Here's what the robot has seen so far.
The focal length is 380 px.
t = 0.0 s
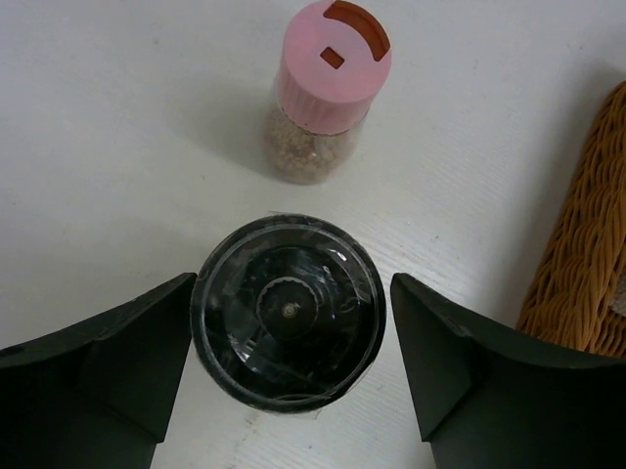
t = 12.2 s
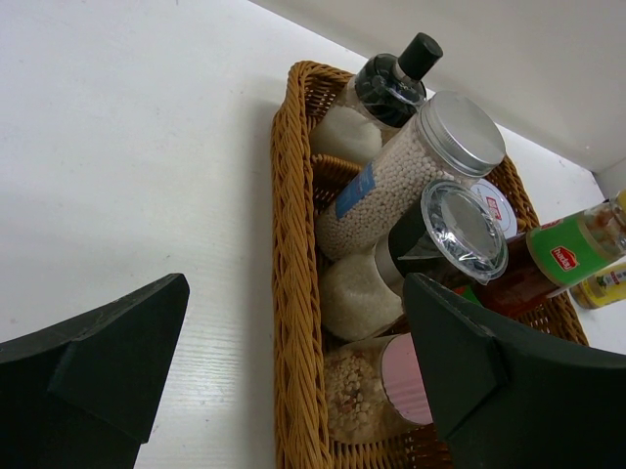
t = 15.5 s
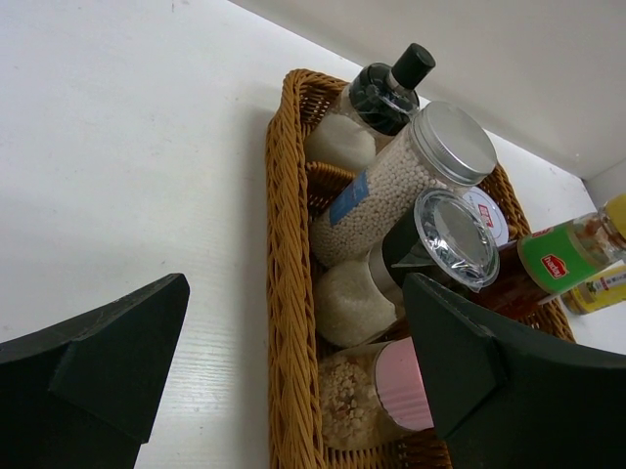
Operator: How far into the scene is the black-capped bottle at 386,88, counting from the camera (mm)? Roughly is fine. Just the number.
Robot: 292
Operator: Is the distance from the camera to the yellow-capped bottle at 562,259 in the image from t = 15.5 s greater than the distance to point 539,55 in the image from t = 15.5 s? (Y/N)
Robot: N.
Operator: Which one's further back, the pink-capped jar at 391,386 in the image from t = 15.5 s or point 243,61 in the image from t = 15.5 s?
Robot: point 243,61 in the image from t = 15.5 s
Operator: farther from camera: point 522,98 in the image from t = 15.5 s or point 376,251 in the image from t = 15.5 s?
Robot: point 522,98 in the image from t = 15.5 s
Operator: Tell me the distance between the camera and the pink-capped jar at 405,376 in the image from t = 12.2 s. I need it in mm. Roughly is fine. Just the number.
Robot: 191
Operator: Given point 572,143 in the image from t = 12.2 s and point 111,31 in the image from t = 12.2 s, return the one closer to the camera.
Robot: point 111,31 in the image from t = 12.2 s
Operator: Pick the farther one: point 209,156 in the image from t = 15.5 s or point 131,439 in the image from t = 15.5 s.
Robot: point 209,156 in the image from t = 15.5 s
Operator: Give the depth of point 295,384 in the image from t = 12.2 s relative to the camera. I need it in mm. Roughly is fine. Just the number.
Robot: 222
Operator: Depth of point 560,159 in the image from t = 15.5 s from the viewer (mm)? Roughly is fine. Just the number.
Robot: 766
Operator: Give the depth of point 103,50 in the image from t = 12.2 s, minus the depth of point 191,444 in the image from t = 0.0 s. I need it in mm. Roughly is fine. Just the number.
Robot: 96
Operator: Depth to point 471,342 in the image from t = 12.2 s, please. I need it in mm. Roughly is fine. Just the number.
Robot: 87
